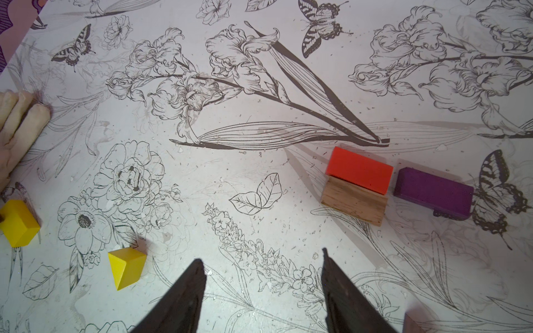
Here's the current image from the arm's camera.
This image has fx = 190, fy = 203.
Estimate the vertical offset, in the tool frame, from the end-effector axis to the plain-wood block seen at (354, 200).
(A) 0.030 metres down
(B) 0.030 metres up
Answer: (A) 0.030 metres down
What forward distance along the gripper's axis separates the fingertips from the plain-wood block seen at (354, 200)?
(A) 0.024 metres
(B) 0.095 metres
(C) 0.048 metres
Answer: (B) 0.095 metres
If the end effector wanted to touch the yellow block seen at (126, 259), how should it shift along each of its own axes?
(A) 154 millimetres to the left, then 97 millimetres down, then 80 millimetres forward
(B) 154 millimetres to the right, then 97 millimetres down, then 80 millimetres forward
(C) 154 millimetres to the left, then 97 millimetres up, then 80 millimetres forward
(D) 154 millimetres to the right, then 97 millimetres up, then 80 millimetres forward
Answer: (A) 154 millimetres to the left, then 97 millimetres down, then 80 millimetres forward
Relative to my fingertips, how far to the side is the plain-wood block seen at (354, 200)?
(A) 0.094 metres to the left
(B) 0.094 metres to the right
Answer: (B) 0.094 metres to the right
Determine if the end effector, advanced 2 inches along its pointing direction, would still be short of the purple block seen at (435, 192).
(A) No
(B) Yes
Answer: (B) Yes
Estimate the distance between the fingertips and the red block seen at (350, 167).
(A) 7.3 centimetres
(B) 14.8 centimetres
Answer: (B) 14.8 centimetres
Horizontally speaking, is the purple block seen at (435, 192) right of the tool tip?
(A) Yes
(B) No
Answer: (A) Yes
